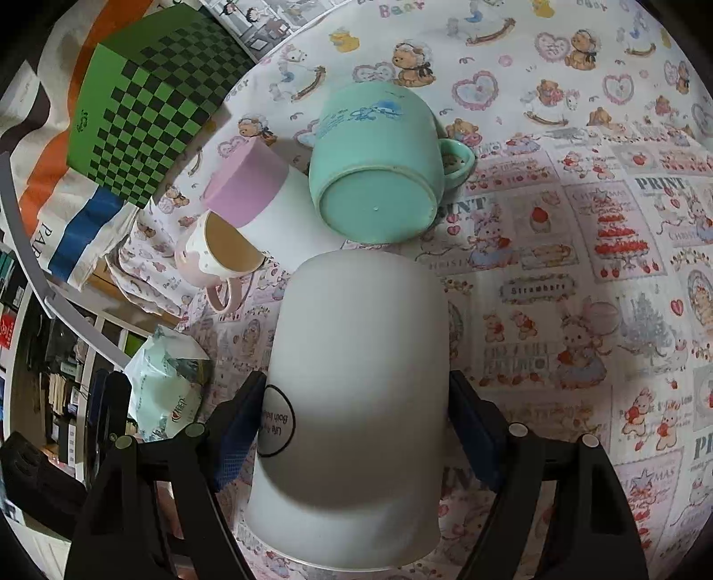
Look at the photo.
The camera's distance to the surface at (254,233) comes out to 19 centimetres.
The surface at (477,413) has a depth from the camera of 8 centimetres.
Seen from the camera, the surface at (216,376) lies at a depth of 26 centimetres.
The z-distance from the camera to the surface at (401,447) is 8 centimetres.
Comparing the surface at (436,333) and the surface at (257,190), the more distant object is the surface at (257,190).
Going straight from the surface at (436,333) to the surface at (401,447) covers 4 centimetres.
